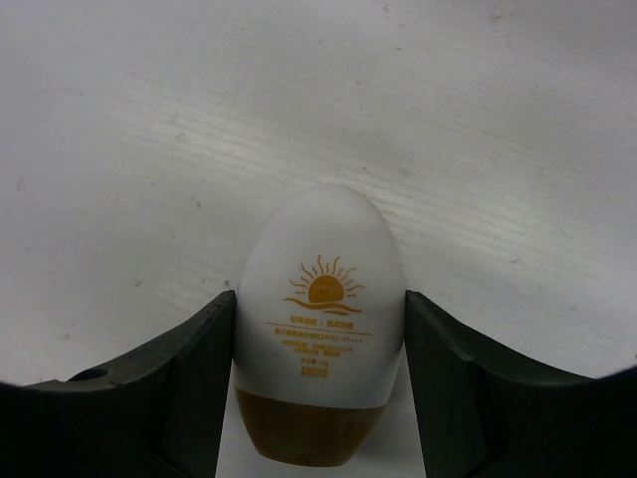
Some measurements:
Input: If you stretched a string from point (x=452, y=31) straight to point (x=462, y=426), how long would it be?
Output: about 14.2 cm
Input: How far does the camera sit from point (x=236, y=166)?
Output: about 15.3 cm
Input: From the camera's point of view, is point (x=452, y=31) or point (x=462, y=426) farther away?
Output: point (x=452, y=31)
